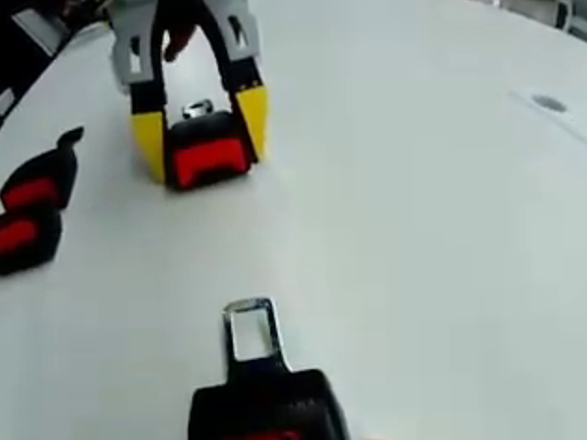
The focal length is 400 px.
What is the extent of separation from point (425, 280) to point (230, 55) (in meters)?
0.183

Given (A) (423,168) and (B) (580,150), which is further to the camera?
(B) (580,150)

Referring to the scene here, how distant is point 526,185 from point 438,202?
0.074 meters

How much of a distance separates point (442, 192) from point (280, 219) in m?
0.098

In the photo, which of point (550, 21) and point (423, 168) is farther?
point (550, 21)

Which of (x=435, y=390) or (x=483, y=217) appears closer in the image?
(x=435, y=390)

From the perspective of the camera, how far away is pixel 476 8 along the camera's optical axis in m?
0.824

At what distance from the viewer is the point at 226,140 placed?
23.0cm

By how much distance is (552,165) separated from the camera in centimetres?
25.0

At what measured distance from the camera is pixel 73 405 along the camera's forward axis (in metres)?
0.130

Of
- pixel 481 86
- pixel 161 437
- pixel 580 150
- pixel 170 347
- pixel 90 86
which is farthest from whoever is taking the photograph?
pixel 90 86

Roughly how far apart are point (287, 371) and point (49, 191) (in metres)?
0.210

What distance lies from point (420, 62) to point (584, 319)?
0.363 meters

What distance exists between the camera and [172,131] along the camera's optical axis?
24.0 cm

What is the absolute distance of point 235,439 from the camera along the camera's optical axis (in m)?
0.097

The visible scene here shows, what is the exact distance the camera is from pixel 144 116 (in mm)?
235

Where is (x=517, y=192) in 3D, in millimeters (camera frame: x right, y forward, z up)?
(143, 224, 22)

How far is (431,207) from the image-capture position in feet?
0.701

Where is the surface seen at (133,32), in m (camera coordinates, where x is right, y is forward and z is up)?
(-0.101, 0.224, 0.128)

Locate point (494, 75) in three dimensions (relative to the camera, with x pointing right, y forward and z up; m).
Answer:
(0.239, 0.404, 0.179)

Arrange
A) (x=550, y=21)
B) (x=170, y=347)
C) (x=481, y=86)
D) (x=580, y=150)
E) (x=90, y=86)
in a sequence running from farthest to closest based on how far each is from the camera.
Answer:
1. (x=550, y=21)
2. (x=90, y=86)
3. (x=481, y=86)
4. (x=580, y=150)
5. (x=170, y=347)

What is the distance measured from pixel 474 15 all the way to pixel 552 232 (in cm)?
75.5

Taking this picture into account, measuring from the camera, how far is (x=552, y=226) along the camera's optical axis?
0.198m
